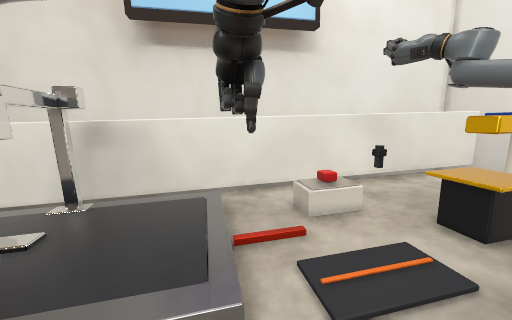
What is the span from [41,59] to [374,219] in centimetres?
153.8

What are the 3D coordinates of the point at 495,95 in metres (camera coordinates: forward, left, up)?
(1.315, -1.416, 0.381)

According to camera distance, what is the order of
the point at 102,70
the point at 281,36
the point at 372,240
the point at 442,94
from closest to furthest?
the point at 372,240
the point at 102,70
the point at 281,36
the point at 442,94

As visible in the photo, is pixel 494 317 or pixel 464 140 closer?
pixel 494 317

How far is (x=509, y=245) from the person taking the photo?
48.5 centimetres

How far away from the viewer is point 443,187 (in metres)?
0.567

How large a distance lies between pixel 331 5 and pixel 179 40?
0.897 meters

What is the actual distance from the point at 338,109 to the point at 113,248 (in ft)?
4.474

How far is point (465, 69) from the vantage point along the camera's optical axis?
53.9cm

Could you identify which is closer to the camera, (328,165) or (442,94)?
(328,165)

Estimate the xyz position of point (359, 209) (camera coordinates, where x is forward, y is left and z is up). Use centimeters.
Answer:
(68.3, -31.8, -15.2)

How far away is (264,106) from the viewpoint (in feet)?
4.302

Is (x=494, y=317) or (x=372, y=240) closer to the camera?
(x=494, y=317)

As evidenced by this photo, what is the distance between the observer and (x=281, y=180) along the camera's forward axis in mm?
946

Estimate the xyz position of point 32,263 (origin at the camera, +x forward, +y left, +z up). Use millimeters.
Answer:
(404, 406, -188)

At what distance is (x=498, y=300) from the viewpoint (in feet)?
1.126

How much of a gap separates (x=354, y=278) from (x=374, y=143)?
78.9 centimetres

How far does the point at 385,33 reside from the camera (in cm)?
140.7

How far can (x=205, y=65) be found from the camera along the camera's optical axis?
120.3 centimetres

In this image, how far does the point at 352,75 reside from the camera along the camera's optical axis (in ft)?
4.605

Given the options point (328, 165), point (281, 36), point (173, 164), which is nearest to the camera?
point (173, 164)

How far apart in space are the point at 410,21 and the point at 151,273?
6.275 feet

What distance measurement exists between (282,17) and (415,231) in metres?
1.071
